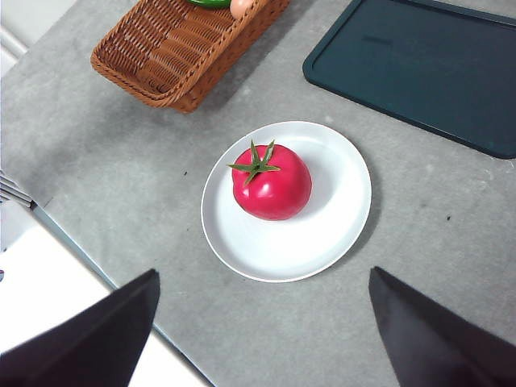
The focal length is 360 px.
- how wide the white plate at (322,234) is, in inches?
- The white plate at (322,234): about 7 in.
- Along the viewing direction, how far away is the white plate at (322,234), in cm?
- The camera is 37 cm from the white plate at (322,234).
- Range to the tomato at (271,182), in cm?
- Roughly 34 cm.
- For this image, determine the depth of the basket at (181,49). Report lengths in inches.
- Around 22 in.
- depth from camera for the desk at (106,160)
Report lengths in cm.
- Looks like 51 cm.
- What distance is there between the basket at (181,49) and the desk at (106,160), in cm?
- 20 cm
